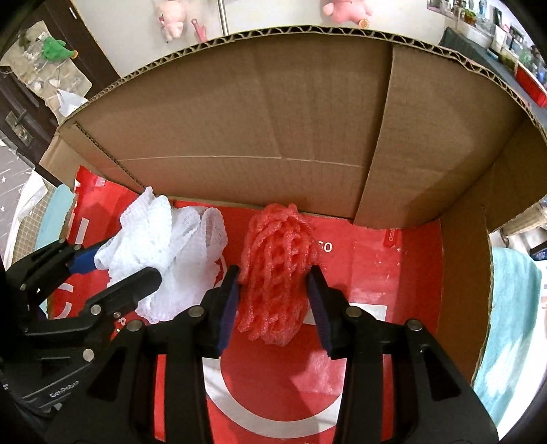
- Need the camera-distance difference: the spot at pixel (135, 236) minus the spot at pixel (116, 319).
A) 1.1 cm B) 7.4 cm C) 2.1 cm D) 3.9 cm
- D)
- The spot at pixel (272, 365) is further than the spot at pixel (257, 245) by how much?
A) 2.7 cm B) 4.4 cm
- A)
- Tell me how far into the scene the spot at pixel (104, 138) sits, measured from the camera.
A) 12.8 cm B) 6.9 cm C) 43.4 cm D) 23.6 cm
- A)
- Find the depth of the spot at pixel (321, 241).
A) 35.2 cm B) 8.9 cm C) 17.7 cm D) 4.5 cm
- C)
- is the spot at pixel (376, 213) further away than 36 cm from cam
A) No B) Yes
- A)
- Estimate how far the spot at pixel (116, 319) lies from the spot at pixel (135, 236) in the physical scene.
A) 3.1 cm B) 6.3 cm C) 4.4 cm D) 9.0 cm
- B)
